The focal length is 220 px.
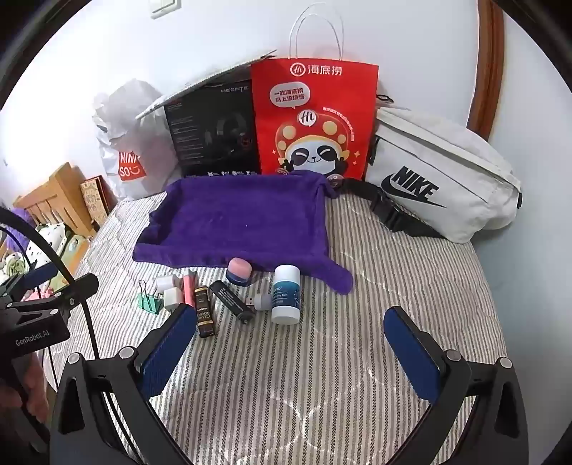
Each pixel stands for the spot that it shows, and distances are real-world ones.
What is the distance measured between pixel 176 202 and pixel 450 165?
1.807 feet

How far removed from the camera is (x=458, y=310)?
265 mm

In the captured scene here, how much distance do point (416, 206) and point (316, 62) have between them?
0.33 meters

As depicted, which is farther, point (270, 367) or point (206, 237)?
point (206, 237)

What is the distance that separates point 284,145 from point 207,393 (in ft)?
1.45

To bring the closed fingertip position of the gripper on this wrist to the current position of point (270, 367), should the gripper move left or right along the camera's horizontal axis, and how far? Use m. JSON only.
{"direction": "left", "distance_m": 0.025}

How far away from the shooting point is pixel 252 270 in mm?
334

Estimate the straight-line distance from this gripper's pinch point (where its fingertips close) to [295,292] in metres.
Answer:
0.15

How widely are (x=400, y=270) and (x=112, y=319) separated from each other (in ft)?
1.63

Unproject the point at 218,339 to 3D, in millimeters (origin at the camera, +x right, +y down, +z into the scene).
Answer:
(-96, 129, 263)

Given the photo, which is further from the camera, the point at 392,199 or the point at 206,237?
the point at 392,199

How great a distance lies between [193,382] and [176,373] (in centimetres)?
2.8

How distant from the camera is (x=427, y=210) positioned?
0.36m

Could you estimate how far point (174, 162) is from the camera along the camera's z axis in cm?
47.5

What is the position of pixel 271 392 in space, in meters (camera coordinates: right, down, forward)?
(-0.022, 0.177, 0.216)

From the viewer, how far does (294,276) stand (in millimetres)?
290

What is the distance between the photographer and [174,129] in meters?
0.40

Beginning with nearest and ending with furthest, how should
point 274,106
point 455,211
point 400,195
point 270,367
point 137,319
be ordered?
point 270,367 → point 137,319 → point 455,211 → point 274,106 → point 400,195

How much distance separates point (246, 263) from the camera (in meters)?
0.30

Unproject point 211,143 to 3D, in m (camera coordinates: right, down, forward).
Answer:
(-0.177, -0.222, 0.432)

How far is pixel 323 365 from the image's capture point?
0.24 meters

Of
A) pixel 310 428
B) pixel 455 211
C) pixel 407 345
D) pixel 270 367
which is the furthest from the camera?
pixel 455 211

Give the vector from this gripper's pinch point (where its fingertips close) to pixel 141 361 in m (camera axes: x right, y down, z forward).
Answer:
(-0.054, 0.005, -0.073)

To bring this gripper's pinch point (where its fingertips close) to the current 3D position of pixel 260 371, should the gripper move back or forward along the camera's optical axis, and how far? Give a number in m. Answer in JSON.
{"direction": "forward", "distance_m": 0.105}

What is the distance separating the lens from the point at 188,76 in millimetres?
386

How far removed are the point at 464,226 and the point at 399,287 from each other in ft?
0.62

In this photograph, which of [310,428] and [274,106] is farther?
[274,106]
